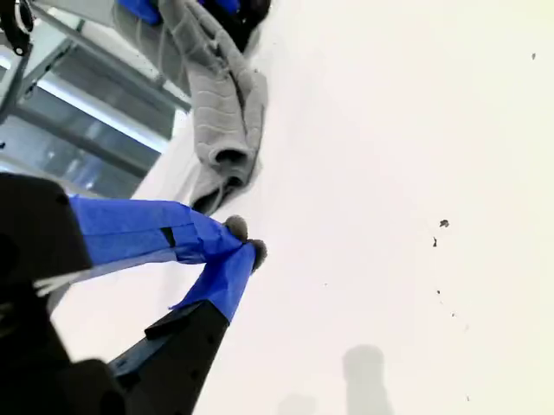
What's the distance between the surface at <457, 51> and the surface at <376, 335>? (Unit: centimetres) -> 16.1 centimetres or so.
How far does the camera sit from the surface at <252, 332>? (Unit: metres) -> Approximately 0.240 metres.
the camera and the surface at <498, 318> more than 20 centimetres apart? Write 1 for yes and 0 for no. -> 0
